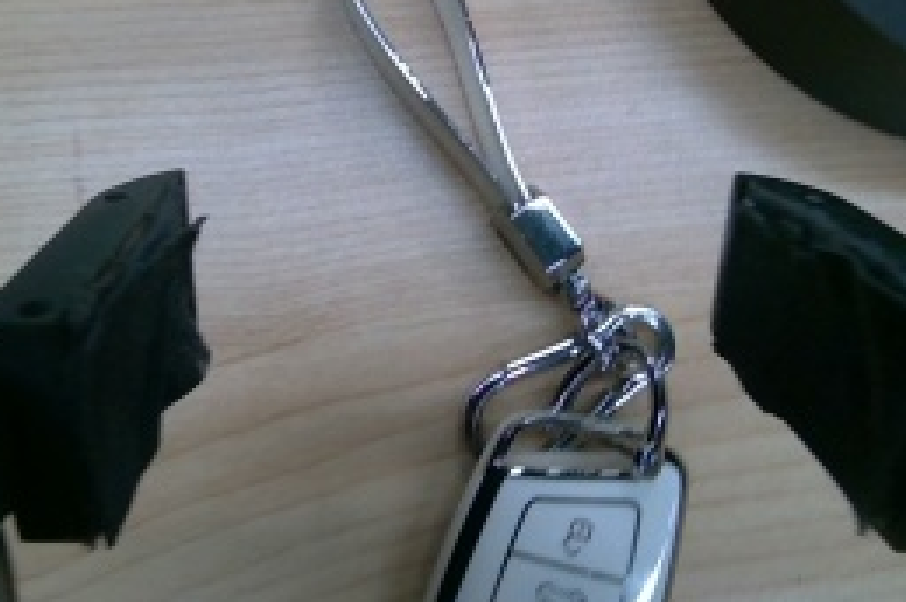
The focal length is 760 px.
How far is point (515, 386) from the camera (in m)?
0.153
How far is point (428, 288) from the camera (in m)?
0.157
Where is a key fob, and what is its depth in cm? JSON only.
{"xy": [564, 533], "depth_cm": 13.3}
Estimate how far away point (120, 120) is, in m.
0.161
